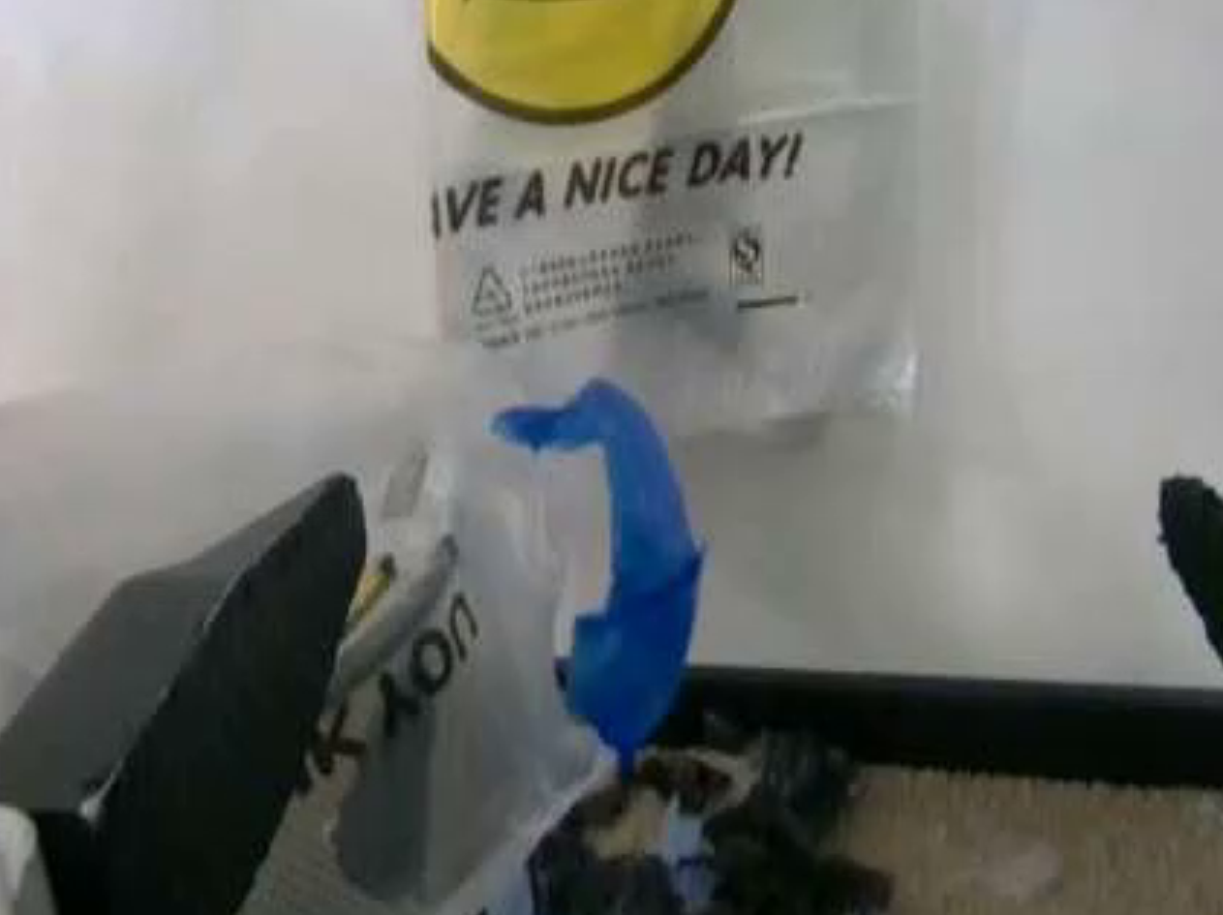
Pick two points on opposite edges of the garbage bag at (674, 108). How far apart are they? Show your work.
Physical span ≈ 22.2 cm
Edges: (428, 108), (916, 108)
Span in pixels = 916 - 428 = 488 px
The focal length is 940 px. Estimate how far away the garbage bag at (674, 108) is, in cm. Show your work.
Depth = focal length * physical span / span in pixels = 940 * 22.2 / 488 = 42.8 cm
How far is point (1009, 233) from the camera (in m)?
0.46
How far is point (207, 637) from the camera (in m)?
0.09
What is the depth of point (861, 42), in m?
0.43
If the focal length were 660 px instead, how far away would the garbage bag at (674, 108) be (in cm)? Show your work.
Depth = focal length * physical span / span in pixels = 660 * 22.2 / 488 = 30.0 cm
